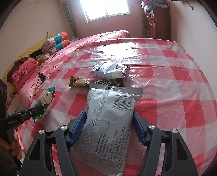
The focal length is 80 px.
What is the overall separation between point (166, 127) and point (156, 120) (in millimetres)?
22

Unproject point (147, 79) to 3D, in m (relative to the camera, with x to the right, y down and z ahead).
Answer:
(0.082, -0.022, 0.167)

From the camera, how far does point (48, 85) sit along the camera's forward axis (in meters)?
0.261

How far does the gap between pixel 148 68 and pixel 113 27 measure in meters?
2.570

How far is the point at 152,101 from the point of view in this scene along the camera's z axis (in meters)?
0.131

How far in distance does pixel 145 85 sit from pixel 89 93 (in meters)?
0.109

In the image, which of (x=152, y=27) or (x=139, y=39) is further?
(x=152, y=27)

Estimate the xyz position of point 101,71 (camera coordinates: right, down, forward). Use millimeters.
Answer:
(-18, -41, 184)

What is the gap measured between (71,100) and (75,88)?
0.038 meters

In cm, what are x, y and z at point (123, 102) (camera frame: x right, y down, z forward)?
(2.0, 1.8, 11.3)

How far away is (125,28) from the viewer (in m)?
1.938

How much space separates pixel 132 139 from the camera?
10.0 centimetres

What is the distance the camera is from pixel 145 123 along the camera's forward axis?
3.20 inches

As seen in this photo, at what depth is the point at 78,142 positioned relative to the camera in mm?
91

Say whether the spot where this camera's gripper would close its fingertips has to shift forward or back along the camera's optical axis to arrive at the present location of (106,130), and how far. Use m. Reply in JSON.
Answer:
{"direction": "back", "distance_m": 0.034}

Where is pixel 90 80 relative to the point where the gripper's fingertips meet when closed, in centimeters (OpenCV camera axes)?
(-4.6, -5.9, 6.3)

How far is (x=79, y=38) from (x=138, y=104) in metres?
3.216

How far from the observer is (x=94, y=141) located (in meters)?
0.089

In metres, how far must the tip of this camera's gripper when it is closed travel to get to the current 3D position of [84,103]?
0.064

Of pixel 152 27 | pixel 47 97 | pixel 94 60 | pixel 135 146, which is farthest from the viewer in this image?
pixel 152 27

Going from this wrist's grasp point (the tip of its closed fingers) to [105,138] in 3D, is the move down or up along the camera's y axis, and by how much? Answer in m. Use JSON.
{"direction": "down", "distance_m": 0.023}

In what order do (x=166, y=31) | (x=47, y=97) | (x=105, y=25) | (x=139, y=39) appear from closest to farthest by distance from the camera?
(x=47, y=97)
(x=139, y=39)
(x=166, y=31)
(x=105, y=25)

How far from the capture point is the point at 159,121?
0.346 ft

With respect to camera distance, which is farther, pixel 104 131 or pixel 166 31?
pixel 166 31

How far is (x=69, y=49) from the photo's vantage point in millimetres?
1046

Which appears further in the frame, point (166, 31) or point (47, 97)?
point (166, 31)

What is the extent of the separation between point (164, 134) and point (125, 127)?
1.96 inches
